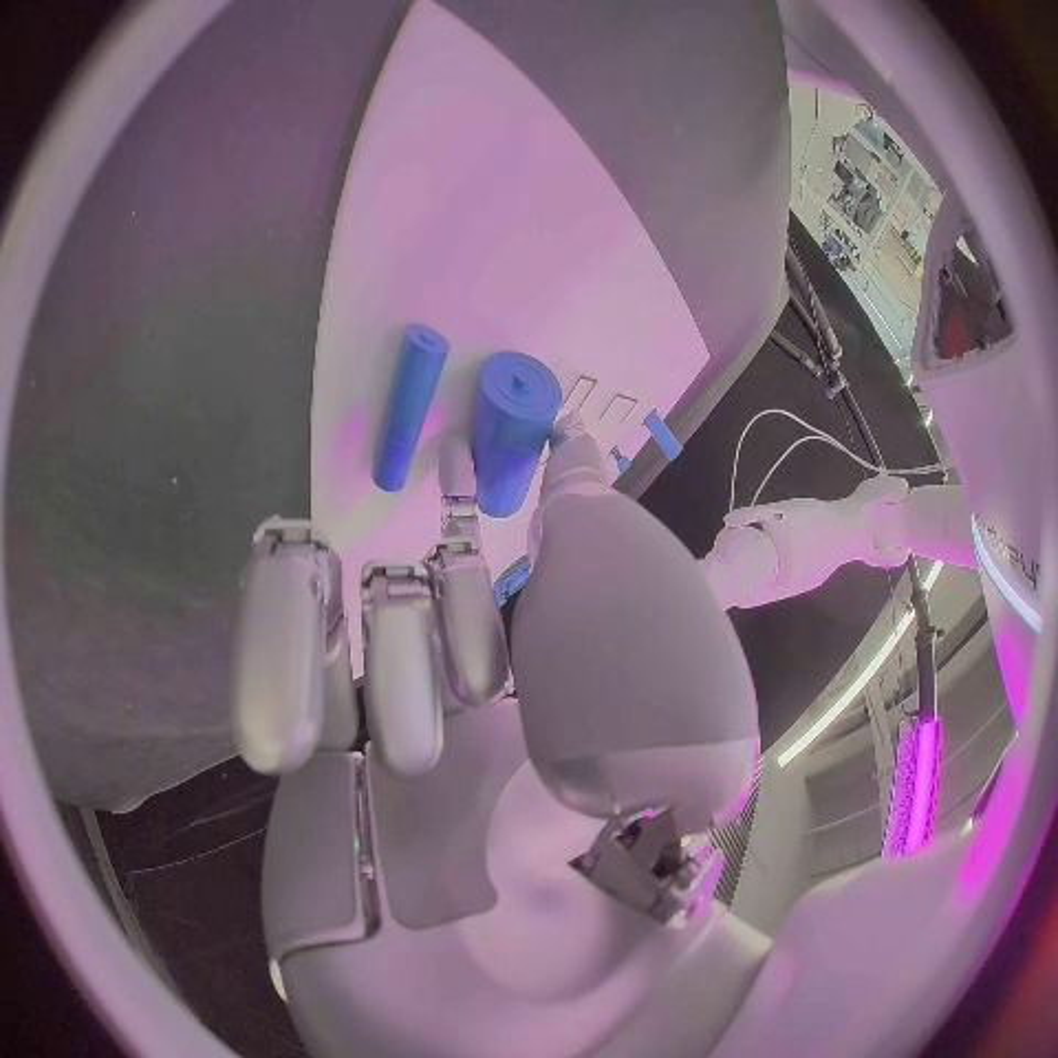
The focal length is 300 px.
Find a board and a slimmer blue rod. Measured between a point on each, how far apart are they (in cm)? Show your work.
Board: at (552, 199), depth ≈ 7.4 cm
Slimmer blue rod: at (406, 402), depth ≈ 8.5 cm
Difference across the image ≈ 7.0 cm
Depth difference = 8.5 - 7.4 = 1.1 cm
Total distance = √(difference across the image² + depth difference²) = √(7.0² + 1.1²) = 7.1 cm
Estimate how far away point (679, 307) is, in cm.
17.3
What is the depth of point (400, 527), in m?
0.155
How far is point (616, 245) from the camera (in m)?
0.103
